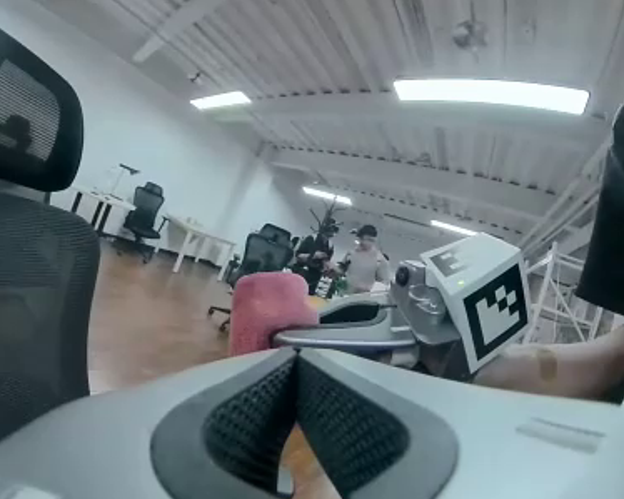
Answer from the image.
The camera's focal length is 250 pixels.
Would you say the surface at 407,114 lies more than 4 feet from where the camera is?
Answer:
yes
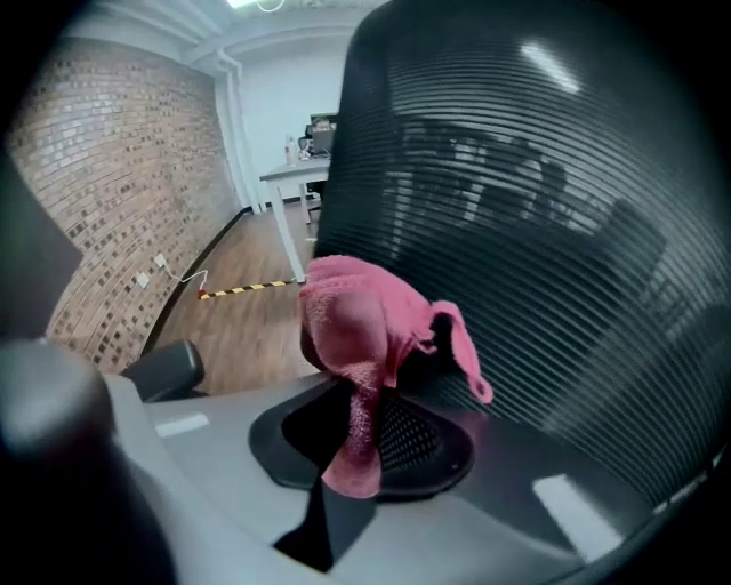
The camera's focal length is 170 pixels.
Would you say the pink cloth at 367,333 lies more than 0.6 feet from where the camera is?
Answer:
no
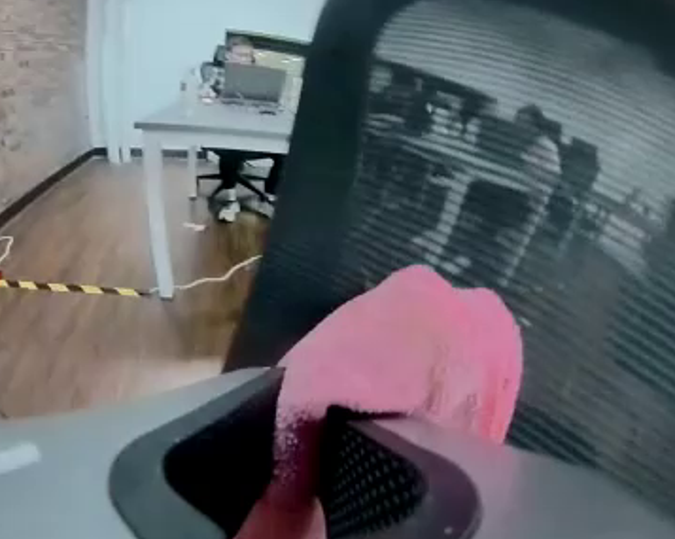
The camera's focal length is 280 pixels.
Would you say the surface at 78,193 lies more than 3.6 feet from where the camera is?
Answer:
yes
